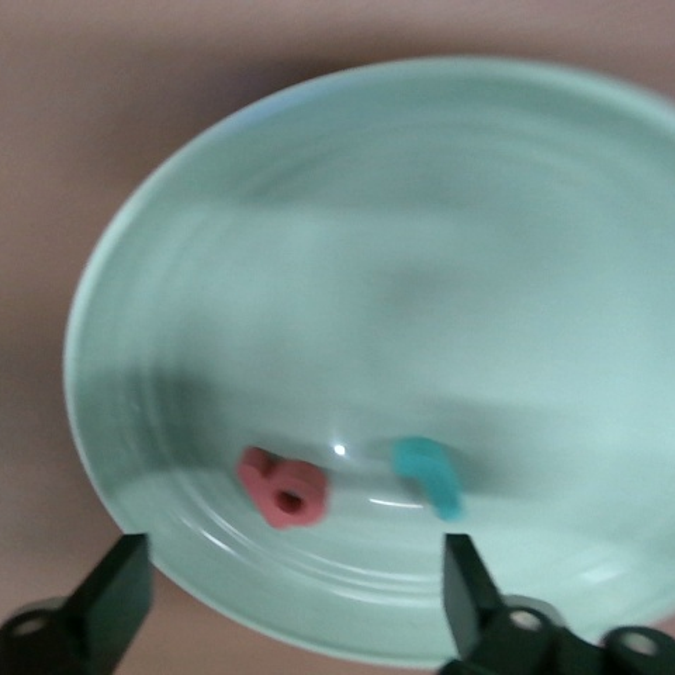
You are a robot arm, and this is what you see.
Q1. With image x growing to the right, if the target is the pinkish-red letter located at 286,488 and the gripper is at the teal hooked letter located at 428,476, is the error (target x minus gripper x) negative or positive?
A1. Negative

Q2. Suppose the pinkish-red letter located at 286,488 and the teal hooked letter located at 428,476 switched positions. On which side of the pinkish-red letter located at 286,488 would the teal hooked letter located at 428,476 then be, left or right?
A2. Left

